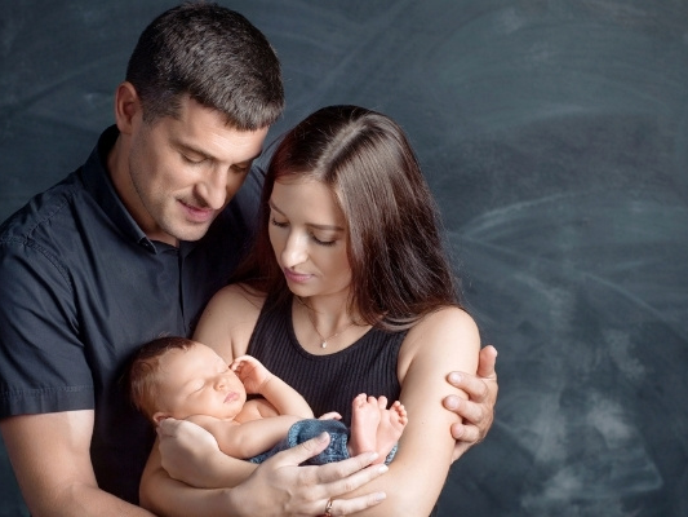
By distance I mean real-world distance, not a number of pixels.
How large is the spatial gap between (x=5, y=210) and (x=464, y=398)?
2.04 metres

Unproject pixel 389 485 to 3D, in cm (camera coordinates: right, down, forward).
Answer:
(9, 47, 261)

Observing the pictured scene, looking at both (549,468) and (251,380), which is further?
(549,468)

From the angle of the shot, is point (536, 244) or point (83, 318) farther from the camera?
point (536, 244)

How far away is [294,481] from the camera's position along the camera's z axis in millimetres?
2532

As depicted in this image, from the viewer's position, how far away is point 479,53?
406cm

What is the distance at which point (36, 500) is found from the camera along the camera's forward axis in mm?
2783

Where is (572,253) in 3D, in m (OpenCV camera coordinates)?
(0.75, -0.01, 4.11)

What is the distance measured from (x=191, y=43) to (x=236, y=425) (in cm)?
88

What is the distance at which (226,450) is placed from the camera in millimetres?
2728

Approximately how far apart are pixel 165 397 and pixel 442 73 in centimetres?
172

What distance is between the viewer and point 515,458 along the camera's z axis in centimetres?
419

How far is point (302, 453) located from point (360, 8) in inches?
77.5

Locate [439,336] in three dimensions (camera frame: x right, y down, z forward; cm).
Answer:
(22, 18, 284)

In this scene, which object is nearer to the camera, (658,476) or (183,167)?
(183,167)

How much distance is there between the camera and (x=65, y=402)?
9.23 ft

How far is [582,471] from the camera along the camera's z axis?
13.7 feet

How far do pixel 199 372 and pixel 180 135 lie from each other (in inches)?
21.4

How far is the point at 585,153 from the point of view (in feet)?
13.4

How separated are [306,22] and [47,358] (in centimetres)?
173

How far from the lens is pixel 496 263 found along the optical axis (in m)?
4.15
